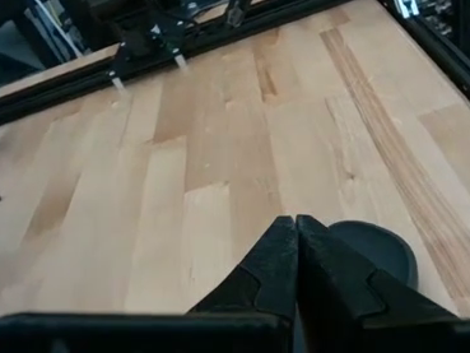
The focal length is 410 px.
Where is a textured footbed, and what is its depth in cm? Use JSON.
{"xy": [373, 241], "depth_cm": 26.2}
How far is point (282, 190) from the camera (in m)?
0.37
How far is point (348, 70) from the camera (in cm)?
47.9
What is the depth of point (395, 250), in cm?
25.3
